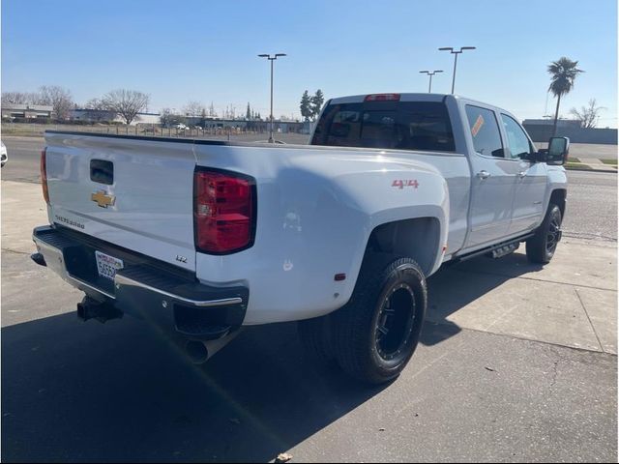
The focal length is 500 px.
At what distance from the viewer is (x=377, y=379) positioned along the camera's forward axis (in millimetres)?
3285

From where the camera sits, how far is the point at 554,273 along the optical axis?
21.0 ft

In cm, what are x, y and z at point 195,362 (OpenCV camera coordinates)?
(-61, 70, 271)

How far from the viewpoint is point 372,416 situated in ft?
9.94

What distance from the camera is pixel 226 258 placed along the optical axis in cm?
249

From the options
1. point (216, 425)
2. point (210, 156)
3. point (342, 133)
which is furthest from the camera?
point (342, 133)

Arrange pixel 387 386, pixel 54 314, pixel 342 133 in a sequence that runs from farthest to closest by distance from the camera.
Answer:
1. pixel 342 133
2. pixel 54 314
3. pixel 387 386

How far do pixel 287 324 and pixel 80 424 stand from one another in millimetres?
1992

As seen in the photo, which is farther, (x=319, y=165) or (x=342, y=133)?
(x=342, y=133)

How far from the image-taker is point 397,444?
108 inches

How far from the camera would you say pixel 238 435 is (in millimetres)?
2797

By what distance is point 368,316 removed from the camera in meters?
3.09

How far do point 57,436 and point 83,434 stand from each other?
13 cm

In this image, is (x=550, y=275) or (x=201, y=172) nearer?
(x=201, y=172)

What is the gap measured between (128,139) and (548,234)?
18.7 ft

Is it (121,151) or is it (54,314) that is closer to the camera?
(121,151)

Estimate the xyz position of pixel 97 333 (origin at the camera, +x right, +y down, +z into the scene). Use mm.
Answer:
(-1728, 823, 4094)

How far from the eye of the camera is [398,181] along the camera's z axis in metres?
3.22

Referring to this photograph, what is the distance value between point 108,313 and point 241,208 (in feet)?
5.00

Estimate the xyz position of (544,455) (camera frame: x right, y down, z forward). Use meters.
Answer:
(1.26, 1.21, 2.71)

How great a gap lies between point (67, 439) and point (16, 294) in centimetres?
283

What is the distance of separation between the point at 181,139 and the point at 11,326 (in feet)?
8.99

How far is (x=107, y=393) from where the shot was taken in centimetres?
316
